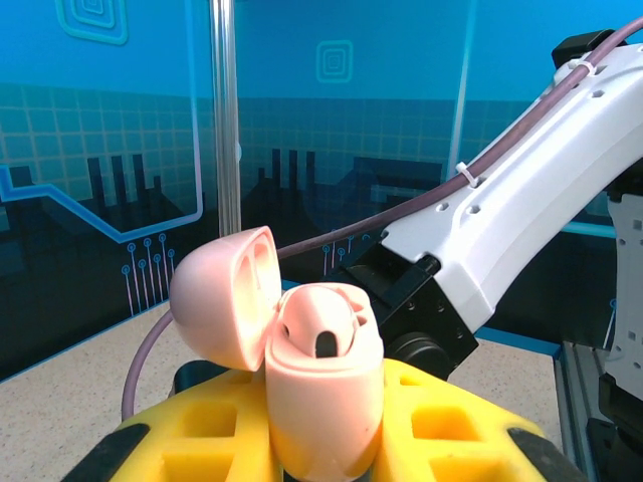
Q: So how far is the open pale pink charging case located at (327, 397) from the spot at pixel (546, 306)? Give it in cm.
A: It's about 75cm.
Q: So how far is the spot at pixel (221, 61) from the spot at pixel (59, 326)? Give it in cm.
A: It's about 60cm.
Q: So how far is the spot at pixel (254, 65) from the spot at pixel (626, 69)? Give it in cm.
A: It's about 75cm.
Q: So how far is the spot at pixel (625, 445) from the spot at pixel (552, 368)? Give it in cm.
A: It's about 23cm.
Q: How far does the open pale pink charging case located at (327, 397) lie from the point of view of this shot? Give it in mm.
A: Close to 57mm.
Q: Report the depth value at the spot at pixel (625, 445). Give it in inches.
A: Estimated at 15in.
